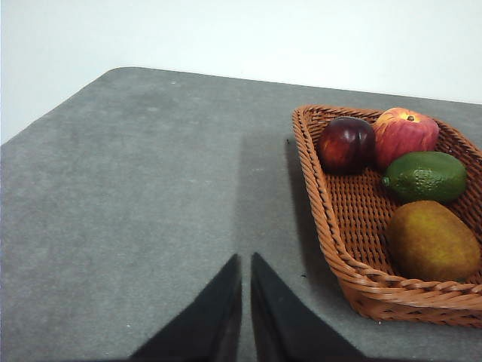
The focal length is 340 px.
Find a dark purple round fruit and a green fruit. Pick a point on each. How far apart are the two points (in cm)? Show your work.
Dark purple round fruit: at (345, 148), depth ≈ 36.2 cm
Green fruit: at (425, 175), depth ≈ 32.2 cm
Offset in the image plane ≈ 7.0 cm
Depth offset = 36.2 − 32.2 = 4.0 cm
Straight-line distance = √(offset in the image plane² + depth offset²) = √(7.0² + 4.0²) = 8.1 cm
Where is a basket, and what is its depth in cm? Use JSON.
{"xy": [352, 207], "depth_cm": 33.8}
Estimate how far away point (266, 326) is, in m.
0.09
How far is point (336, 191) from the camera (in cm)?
35.9
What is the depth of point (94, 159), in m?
0.38
